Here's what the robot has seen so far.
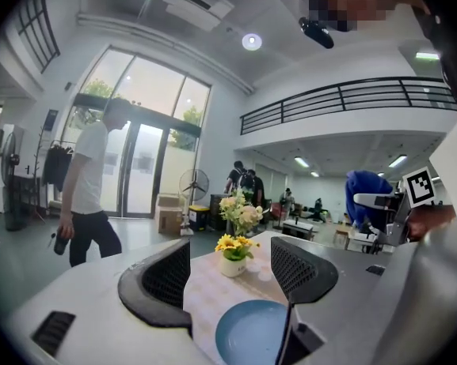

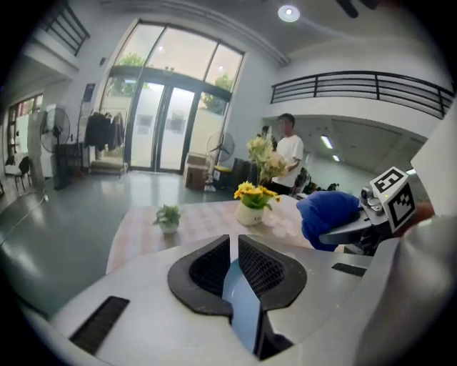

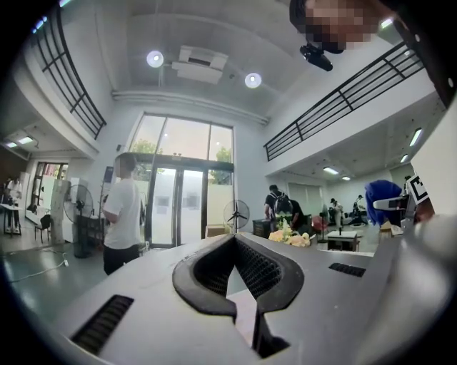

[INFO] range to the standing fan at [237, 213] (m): 2.84
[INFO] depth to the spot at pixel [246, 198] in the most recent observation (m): 3.33
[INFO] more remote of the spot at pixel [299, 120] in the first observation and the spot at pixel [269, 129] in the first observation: spot at pixel [269, 129] in the first observation
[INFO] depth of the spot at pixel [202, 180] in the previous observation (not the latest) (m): 2.51
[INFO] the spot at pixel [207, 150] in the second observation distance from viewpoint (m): 2.72
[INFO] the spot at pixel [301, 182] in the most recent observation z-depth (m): 4.70
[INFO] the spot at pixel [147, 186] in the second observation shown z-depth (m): 1.87
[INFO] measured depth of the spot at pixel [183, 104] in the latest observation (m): 3.17
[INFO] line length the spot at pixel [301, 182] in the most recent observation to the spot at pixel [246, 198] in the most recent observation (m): 3.24
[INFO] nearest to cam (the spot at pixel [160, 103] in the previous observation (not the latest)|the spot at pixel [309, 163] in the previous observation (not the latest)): spot at pixel [160, 103] in the previous observation (not the latest)
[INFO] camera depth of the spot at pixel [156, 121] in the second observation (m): 2.20
